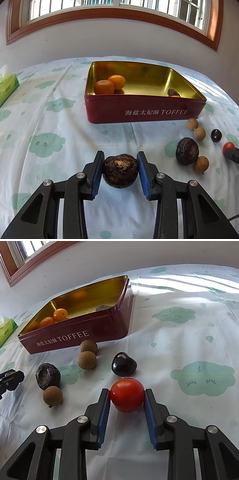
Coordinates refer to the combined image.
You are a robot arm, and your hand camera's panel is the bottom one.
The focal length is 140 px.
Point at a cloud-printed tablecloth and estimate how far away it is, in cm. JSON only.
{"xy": [206, 339], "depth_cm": 16.0}
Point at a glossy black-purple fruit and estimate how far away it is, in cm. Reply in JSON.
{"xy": [124, 364], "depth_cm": 14.5}
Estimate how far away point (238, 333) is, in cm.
14.9
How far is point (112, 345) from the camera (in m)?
0.20
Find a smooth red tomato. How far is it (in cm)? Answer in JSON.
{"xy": [127, 398], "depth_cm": 10.8}
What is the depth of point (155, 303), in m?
0.25
